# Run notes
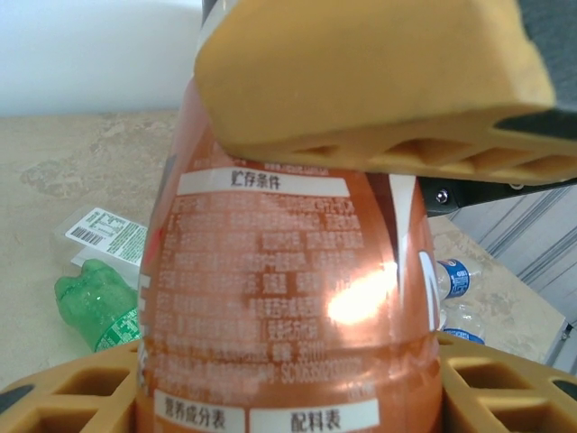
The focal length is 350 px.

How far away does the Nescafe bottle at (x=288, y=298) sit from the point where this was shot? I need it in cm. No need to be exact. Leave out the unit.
5
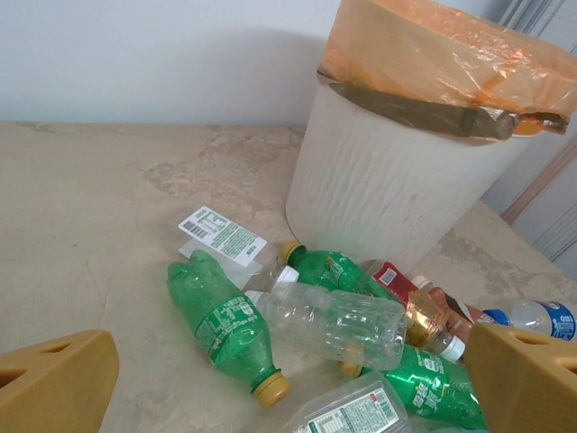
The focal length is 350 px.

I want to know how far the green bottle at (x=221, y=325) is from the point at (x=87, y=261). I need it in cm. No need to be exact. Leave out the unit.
18
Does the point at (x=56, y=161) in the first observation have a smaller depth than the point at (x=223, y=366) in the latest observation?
no
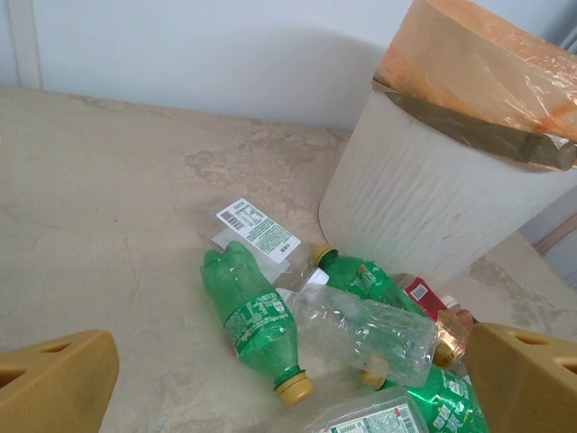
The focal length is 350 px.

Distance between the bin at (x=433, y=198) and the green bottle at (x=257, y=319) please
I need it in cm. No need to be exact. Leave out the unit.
21
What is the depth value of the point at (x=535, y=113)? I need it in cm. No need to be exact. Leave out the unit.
28
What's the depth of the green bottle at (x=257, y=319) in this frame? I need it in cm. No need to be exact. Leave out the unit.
31
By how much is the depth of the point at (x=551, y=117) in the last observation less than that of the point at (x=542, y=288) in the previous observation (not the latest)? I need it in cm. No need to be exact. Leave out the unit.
30
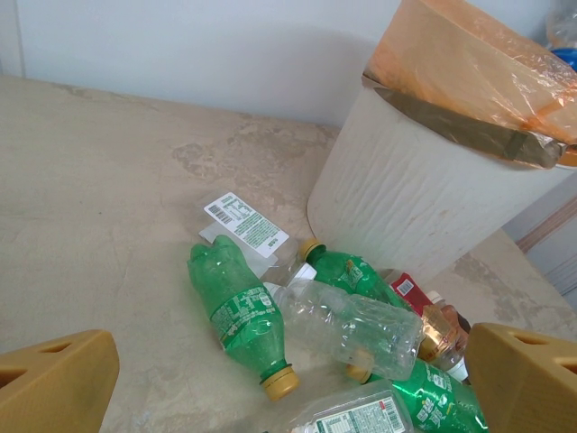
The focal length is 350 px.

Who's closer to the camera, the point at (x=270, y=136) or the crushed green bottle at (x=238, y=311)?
crushed green bottle at (x=238, y=311)
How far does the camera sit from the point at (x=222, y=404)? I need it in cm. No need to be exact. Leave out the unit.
30
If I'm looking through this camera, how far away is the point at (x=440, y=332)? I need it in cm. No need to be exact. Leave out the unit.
38
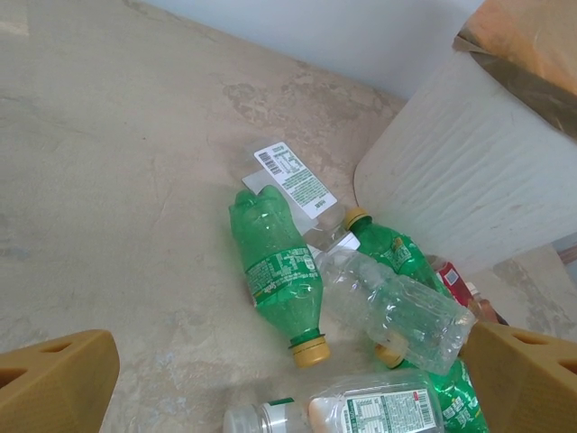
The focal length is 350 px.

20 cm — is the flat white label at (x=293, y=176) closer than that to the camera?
no
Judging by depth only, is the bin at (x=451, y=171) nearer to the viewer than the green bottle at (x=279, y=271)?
no
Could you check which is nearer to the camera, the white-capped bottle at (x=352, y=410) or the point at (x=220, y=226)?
white-capped bottle at (x=352, y=410)
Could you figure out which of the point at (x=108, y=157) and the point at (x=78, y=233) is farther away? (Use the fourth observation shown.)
point at (x=108, y=157)
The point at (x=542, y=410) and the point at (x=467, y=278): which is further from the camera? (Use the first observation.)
point at (x=467, y=278)
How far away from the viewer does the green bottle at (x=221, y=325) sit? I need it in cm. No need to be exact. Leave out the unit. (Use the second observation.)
31
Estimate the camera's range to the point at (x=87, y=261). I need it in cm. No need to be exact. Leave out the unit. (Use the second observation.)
38
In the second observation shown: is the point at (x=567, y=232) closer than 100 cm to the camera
yes
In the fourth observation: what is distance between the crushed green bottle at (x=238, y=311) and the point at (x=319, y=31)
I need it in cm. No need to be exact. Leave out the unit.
52
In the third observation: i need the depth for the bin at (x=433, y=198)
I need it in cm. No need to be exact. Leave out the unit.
36
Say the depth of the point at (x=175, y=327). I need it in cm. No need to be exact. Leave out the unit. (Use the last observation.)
28
